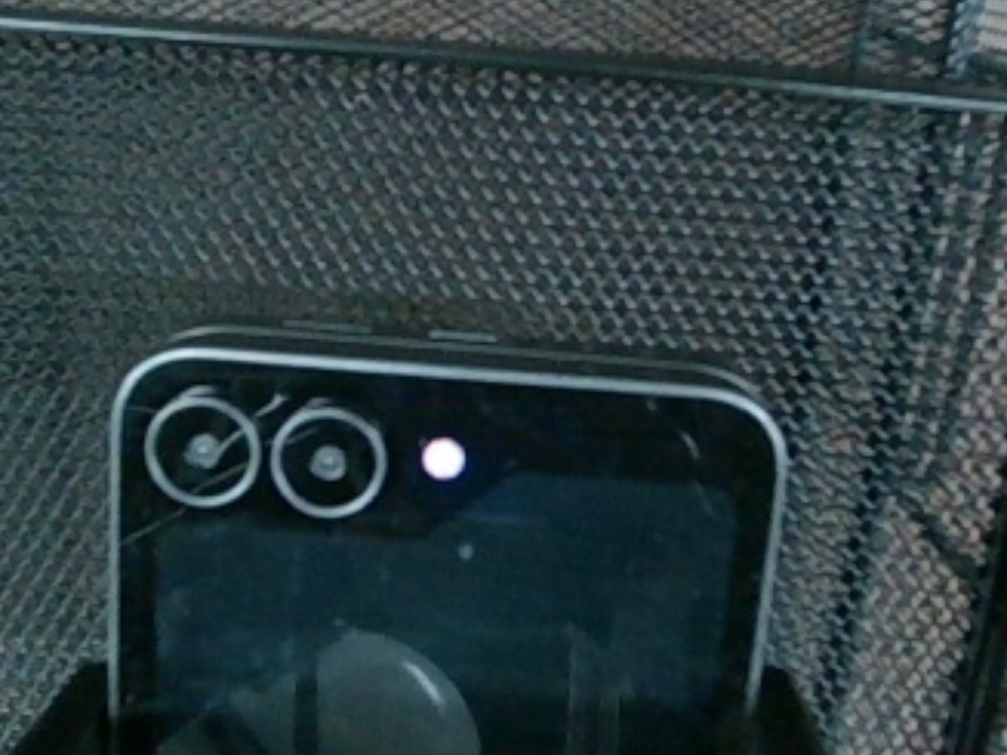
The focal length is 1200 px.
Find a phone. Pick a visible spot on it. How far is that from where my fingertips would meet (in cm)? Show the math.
Where the fingertips would meet: pixel (443, 713), depth ≈ 16.4 cm
Phone: pixel (441, 583), depth ≈ 13.3 cm
Ahead = object depth - fingertip depth = 13.3 - 16.4 = -3.1 cm
Right of the fingertips ≈ 0.2 cm
Down from the fingertips ≈ -2.6 cm
Total distance = √(ahead² + right² + down²) = √((-3.1)² + 0.2² + (-2.6)²) = 4.1 cm
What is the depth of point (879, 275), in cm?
30.1
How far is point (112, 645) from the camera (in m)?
0.136
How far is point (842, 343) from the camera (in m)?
0.306
